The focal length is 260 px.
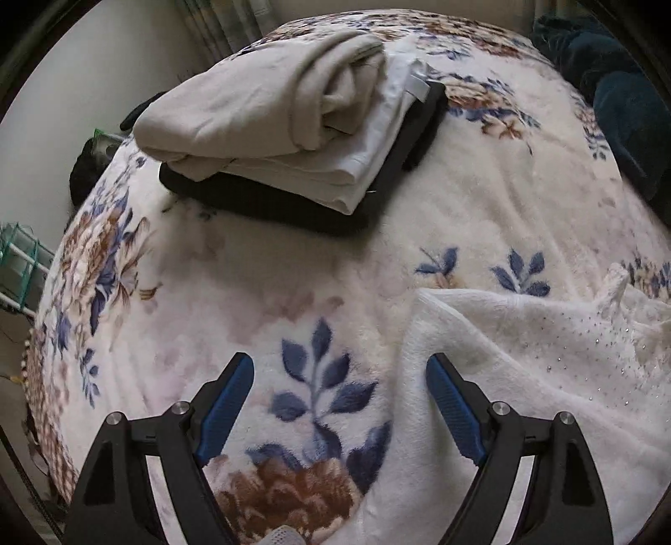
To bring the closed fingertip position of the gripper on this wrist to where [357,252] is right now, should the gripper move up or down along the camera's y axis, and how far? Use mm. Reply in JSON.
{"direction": "up", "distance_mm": 53}

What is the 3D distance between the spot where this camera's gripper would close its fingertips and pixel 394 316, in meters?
0.037

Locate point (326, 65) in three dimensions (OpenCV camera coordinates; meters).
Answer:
(-0.007, -0.131, 0.115)

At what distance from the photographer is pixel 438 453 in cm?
10.2

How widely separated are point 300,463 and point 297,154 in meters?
0.186

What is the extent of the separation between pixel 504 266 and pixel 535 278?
26 mm

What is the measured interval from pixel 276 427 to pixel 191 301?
0.111 m

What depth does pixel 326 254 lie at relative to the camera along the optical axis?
0.167 meters

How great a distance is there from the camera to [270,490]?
0.375 feet

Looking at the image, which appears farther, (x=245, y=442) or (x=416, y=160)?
(x=416, y=160)

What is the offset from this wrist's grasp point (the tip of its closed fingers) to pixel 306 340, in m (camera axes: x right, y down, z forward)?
(-0.019, 0.000, 0.016)

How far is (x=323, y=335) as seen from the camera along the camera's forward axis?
147 millimetres

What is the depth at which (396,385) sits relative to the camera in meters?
0.128

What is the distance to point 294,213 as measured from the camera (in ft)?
0.569

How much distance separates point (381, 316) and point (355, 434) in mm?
69

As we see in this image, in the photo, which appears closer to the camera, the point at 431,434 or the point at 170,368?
the point at 431,434

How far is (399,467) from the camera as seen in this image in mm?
105

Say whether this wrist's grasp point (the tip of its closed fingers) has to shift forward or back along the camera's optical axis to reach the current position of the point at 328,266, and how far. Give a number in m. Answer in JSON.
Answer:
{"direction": "forward", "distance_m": 0.033}

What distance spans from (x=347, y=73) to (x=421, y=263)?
133mm

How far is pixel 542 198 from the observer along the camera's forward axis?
156 millimetres

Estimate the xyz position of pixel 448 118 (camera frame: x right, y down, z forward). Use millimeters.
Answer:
(113, -168, 208)

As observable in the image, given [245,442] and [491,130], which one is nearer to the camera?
[245,442]

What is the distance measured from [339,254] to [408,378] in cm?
8.7

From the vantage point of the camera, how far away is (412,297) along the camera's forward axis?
0.146 meters

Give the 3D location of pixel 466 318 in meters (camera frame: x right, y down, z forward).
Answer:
(0.070, 0.021, 0.127)
